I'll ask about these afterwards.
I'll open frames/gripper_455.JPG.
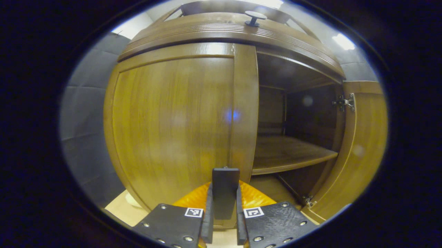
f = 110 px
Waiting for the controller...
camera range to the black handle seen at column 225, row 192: 10.6 cm
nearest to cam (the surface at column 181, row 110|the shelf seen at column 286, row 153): the surface at column 181, row 110
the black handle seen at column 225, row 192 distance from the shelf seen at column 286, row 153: 17.7 cm
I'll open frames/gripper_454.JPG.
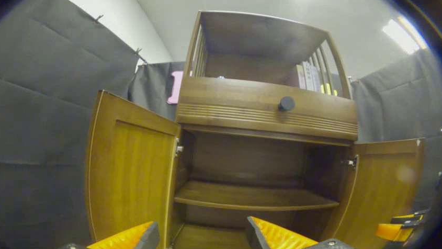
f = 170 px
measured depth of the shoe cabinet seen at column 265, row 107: 39.4 cm
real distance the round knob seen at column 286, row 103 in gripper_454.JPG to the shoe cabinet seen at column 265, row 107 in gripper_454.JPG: 5.2 cm
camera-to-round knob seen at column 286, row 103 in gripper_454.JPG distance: 37.6 cm
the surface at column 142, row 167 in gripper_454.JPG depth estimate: 26.3 cm
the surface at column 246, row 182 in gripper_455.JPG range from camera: 15.1 cm
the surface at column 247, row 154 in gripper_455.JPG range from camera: 15.7 cm
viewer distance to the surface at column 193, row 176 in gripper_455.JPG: 16.9 cm
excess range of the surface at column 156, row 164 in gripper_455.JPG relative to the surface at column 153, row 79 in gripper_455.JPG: 2.5 cm
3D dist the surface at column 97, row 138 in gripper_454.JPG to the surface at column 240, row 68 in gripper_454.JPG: 82.0 cm
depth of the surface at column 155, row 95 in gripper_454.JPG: 134.7 cm
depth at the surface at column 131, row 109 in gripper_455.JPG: 14.6 cm
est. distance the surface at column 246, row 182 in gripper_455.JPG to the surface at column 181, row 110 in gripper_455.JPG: 16.1 cm
